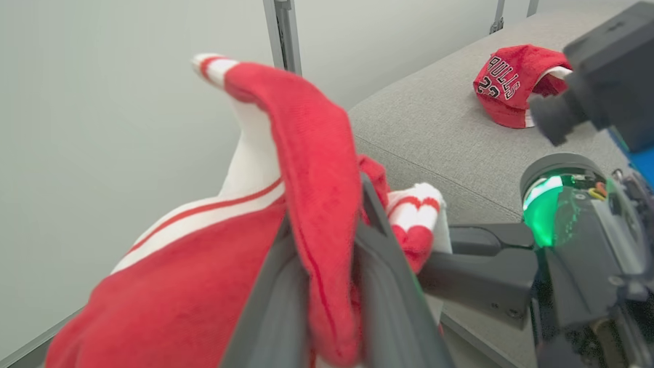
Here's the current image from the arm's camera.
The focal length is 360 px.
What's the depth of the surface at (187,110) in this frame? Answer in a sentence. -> In camera coordinates, the surface at (187,110) has a depth of 26.3 inches.
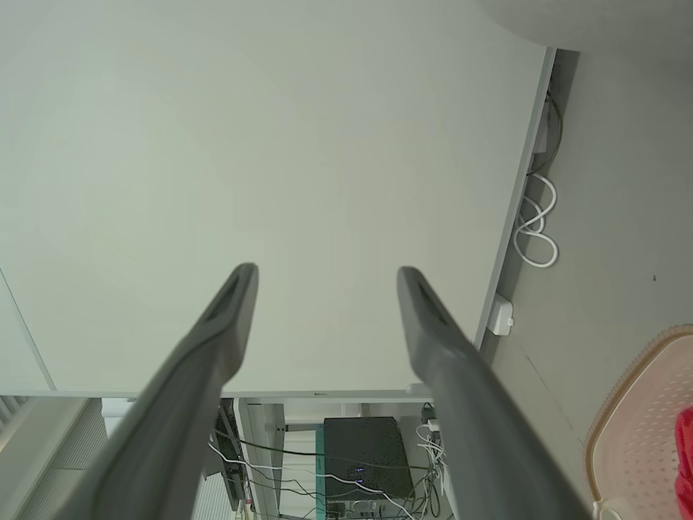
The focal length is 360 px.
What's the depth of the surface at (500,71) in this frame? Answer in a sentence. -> In camera coordinates, the surface at (500,71) has a depth of 25.7 inches.
